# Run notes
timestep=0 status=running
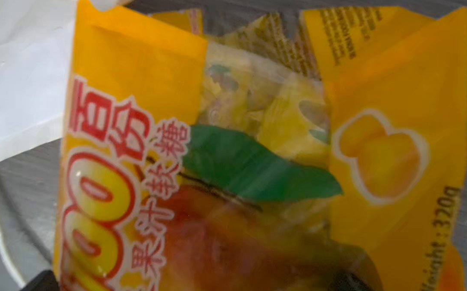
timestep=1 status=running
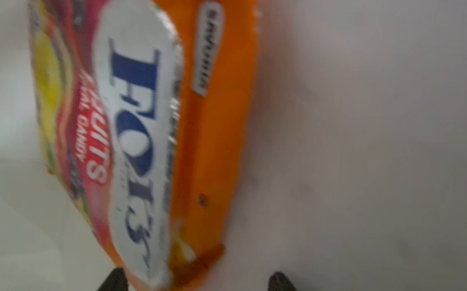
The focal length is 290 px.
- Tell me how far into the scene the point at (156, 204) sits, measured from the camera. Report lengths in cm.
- about 8.8 cm
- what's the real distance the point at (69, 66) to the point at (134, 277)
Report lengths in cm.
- about 7.7 cm
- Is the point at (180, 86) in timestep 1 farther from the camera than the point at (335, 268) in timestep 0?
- no
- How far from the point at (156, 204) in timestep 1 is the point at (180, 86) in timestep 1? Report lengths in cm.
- about 3.5 cm
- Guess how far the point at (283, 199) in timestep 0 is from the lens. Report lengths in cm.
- about 10.0 cm
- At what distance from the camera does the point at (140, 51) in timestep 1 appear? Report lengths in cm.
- about 7.6 cm
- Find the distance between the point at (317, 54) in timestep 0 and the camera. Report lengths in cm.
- about 11.9 cm
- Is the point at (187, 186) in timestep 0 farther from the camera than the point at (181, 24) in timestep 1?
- yes
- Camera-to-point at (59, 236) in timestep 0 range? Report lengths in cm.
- about 9.2 cm
